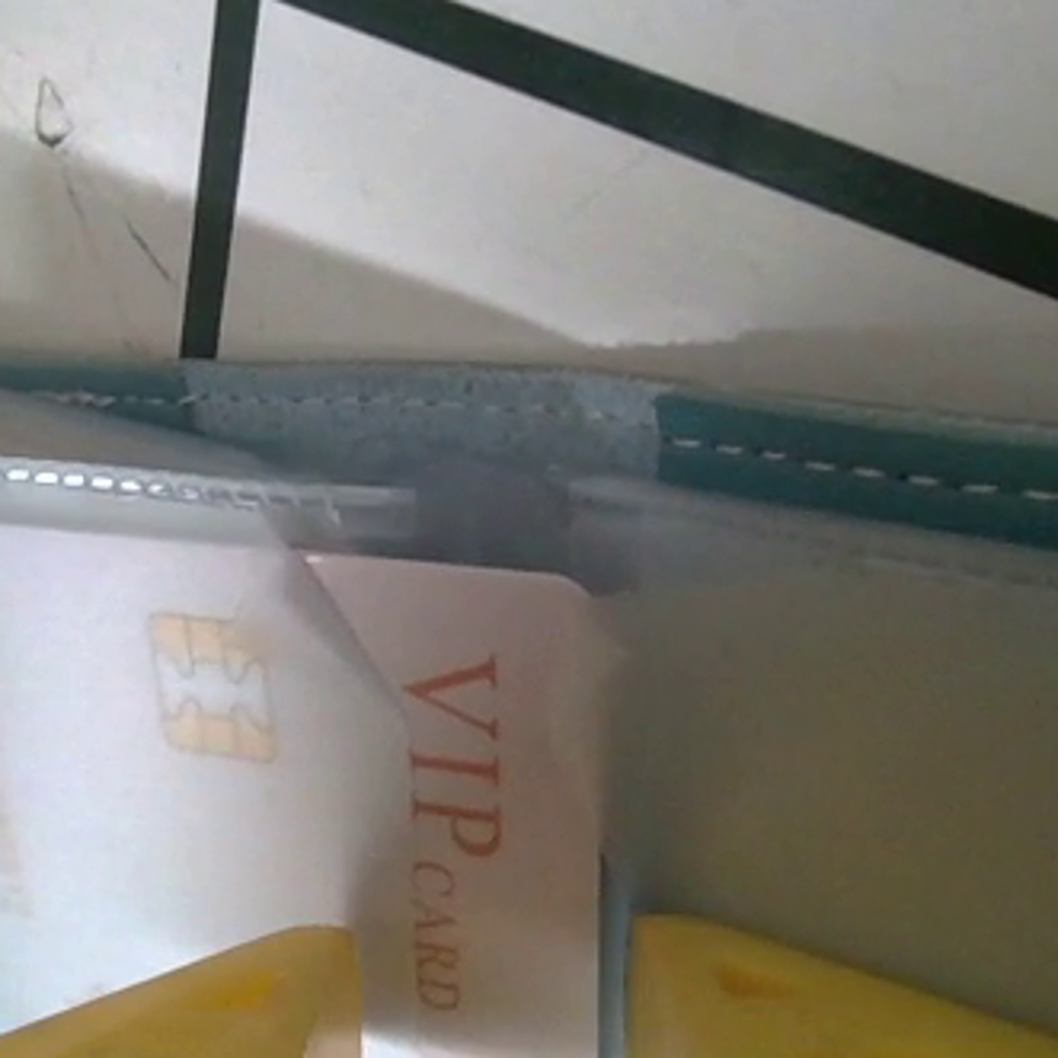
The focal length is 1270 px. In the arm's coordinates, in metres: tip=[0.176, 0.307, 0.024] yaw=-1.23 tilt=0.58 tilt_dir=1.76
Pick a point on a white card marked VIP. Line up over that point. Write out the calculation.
White card marked VIP: pixel (477, 797)
Going straight down, the gripper lands at: (490, 987)
Offset right in the image ≈ 0.000 m
Offset up in the image ≈ 0.018 m
Image right, in the arm's axes = (cos(yaw), sin(yaw)) = (cos(-1.23), sin(-1.23)) = (0.334, -0.942)
Image up, in the arm's axes = (-sin(yaw), cos(yaw)) = (0.942, 0.334)
Move = offset right * image right + offset up * image up = 0.000 * (0.334, -0.942) + 0.018 * (0.942, 0.334) = (0.017, 0.006) m
Goal = tip + move = (0.176, 0.307) + (0.017, 0.006) = (0.193, 0.313) m
Length of the move = sqrt(0.017^2 + 0.006^2) = 0.018 m
Lined up to begin with (within 0.02 m)? 0.018 < 0.02, so yes
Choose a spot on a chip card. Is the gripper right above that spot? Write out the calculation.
Chip card: pixel (49, 733)
Going straight down, the gripper lands at: (490, 987)
Offset right in the image ≈ -0.032 m
Offset up in the image ≈ 0.017 m
Image right, in the arm's axes = (cos(yaw), sin(yaw)) = (cos(-1.23), sin(-1.23)) = (0.334, -0.942)
Image up, in the arm's axes = (-sin(yaw), cos(yaw)) = (0.942, 0.334)
Move = offset right * image right + offset up * image up = -0.032 * (0.334, -0.942) + 0.017 * (0.942, 0.334) = (0.005, 0.036) m
Goal = tip + move = (0.176, 0.307) + (0.005, 0.036) = (0.181, 0.343) m
Length of the move = sqrt(0.005^2 + 0.036^2) = 0.036 m
Lined up (within 0.02 m)? 0.036 >= 0.02, so no
